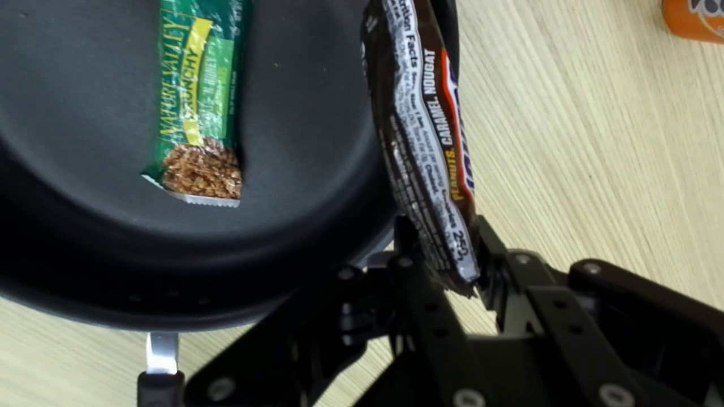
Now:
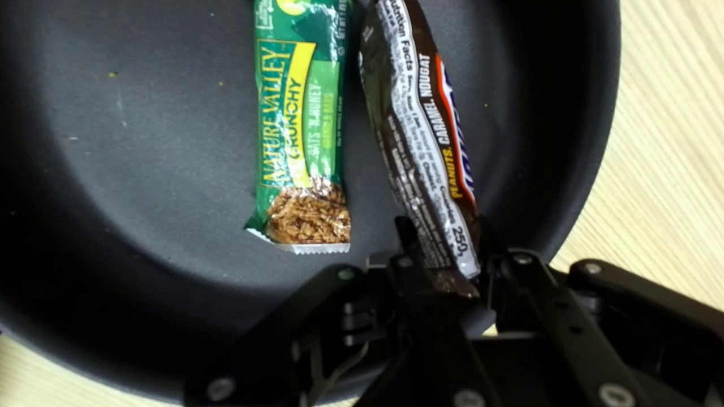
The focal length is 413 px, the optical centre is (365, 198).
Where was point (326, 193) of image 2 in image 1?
[217, 153]
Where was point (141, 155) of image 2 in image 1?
[48, 94]
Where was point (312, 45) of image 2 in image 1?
[210, 22]
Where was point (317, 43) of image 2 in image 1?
[215, 21]
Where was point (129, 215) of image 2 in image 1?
[32, 147]
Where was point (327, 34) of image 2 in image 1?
[225, 15]
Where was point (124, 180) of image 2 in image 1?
[29, 115]
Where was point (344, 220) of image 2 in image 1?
[235, 179]
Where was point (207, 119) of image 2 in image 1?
[114, 71]
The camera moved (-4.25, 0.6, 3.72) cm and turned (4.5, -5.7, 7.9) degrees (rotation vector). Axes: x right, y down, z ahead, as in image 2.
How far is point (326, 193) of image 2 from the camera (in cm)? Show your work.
In image 1: (217, 153)
Lens distortion: small
With the camera's turn undone = (217, 153) rotated by (-4.5, 5.7, -7.9) degrees = (260, 204)
Shift in x = 260 - 326 = -66 px
Pixels from centre = 260 - 365 = -105 px
Depth = (focal length · move right - pixels from centre · move ahead) / shift = (413 · (-4.25) - (-105) · 3.72) / (-66) = (-1755.25 - (-390.6)) / (-66) = -1364.65 / (-66) = 20.7 cm
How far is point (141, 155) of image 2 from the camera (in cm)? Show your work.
In image 1: (48, 94)
Lens distortion: small
With the camera's turn undone = (48, 94) rotated by (-4.5, 5.7, -7.9) degrees = (104, 172)
Shift in x = 104 - 141 = -37 px
Pixels from centre = 104 - 365 = -261 px
Depth = (focal length · move right - pixels from centre · move ahead) / shift = (413 · (-4.25) - (-261) · 3.72) / (-37) = (-1755.25 - (-970.92)) / (-37) = -784.33 / (-37) = 21.2 cm
